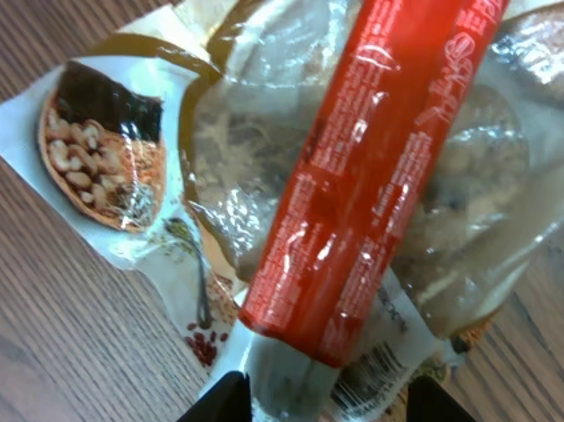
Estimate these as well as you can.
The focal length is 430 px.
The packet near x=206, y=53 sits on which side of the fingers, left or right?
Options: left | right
left
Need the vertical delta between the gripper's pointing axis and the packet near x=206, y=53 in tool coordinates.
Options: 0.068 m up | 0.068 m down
0.068 m up
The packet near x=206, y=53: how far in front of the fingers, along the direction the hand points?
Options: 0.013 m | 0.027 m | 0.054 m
0.054 m
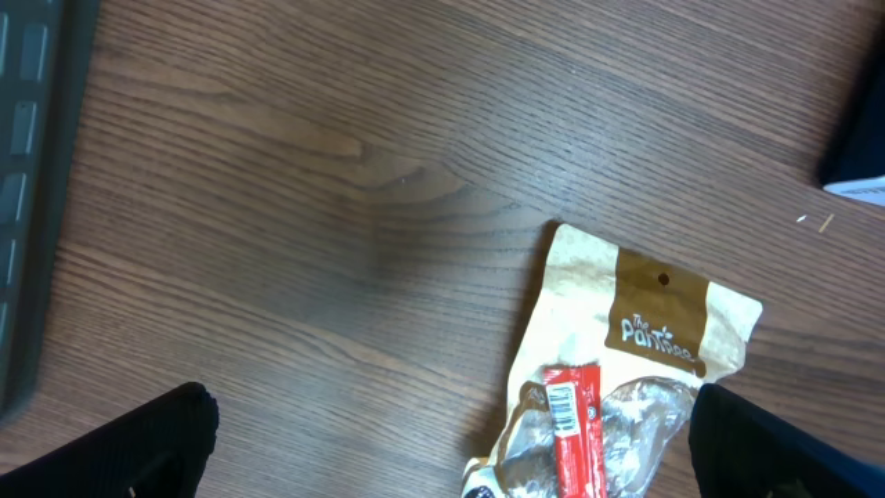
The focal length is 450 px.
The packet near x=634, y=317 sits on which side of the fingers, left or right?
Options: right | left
right
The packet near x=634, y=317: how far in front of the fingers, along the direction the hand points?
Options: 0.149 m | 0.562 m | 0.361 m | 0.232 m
0.149 m
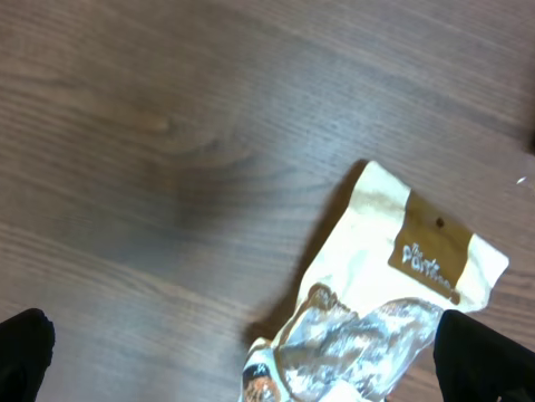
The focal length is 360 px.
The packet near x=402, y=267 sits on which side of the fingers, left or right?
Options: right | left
right
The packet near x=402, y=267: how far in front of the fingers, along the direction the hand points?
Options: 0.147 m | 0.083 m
0.147 m
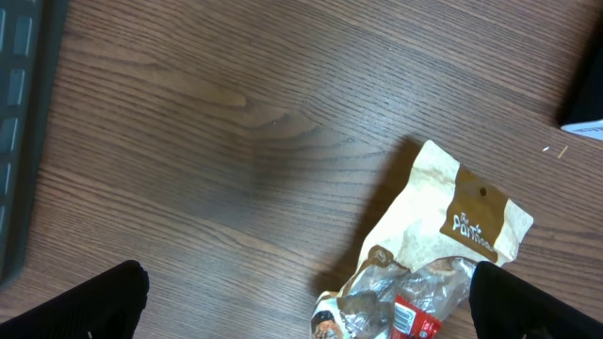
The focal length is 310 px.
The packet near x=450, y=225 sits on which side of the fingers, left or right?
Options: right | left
right
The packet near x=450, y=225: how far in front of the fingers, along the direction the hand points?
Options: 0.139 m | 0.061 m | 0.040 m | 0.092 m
0.139 m
